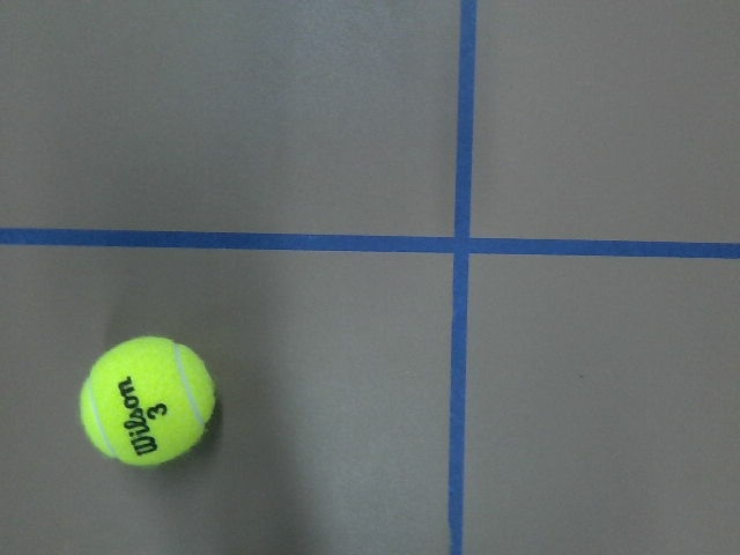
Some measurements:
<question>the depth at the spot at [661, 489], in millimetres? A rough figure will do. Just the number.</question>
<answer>360</answer>
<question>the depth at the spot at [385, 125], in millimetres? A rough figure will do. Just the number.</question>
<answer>332</answer>
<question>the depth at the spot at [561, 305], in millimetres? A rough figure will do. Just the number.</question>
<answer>347</answer>
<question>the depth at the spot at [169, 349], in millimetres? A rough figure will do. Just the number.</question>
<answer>291</answer>
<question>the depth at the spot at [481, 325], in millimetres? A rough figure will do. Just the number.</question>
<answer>345</answer>
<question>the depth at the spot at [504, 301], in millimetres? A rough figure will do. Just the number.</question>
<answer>344</answer>
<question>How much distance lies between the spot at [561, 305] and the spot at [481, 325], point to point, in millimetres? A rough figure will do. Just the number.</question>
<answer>54</answer>
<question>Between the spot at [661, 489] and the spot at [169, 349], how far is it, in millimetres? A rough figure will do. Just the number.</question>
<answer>332</answer>
